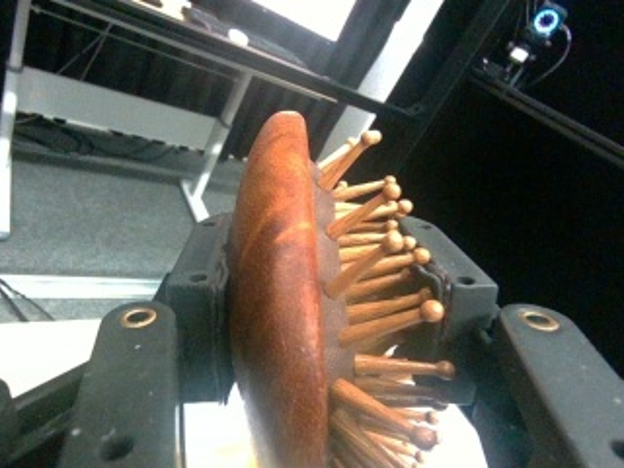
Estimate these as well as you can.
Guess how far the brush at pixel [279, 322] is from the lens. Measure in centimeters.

6.9

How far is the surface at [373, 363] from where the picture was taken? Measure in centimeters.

8.3

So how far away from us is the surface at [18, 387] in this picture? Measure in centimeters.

32.5

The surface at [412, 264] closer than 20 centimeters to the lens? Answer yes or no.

Yes

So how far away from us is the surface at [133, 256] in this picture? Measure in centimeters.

141.2

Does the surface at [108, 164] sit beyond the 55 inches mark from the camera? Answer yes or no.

Yes

